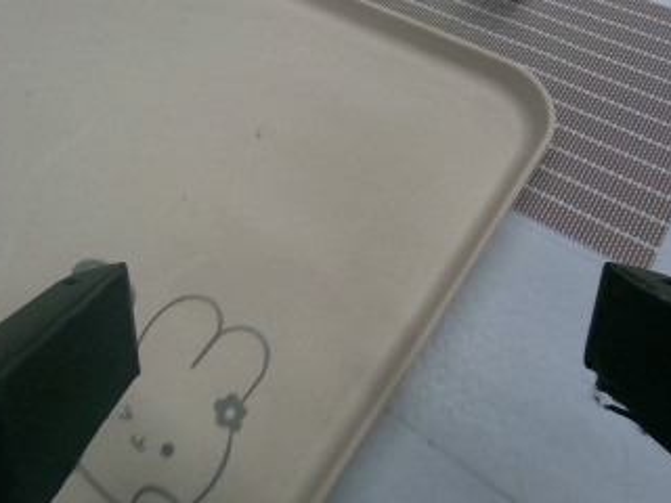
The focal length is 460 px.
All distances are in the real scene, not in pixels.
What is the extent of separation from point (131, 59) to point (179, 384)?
169 mm

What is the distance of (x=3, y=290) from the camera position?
0.176m

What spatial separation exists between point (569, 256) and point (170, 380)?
6.21 inches

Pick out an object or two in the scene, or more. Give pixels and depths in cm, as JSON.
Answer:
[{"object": "rabbit drawing", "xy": [210, 386], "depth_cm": 15.9}]

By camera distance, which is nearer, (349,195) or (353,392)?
(353,392)

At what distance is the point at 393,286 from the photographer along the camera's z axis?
0.174 m

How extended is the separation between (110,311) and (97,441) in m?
0.100

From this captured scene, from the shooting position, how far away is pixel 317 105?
0.213m

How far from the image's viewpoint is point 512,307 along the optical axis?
173mm

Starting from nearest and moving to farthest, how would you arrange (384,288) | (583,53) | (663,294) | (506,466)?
(663,294)
(506,466)
(384,288)
(583,53)

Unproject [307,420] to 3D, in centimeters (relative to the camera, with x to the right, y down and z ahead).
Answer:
(-1.0, 5.7, 15.4)

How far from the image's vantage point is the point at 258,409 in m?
0.156

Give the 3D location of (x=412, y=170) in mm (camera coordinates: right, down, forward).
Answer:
(33, -35, 197)

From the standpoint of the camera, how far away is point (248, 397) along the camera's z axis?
6.21 inches

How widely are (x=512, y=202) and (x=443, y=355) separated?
0.065 metres

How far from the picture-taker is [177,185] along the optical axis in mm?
196

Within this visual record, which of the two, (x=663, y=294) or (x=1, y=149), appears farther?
(x=1, y=149)

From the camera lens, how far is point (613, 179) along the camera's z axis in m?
0.196
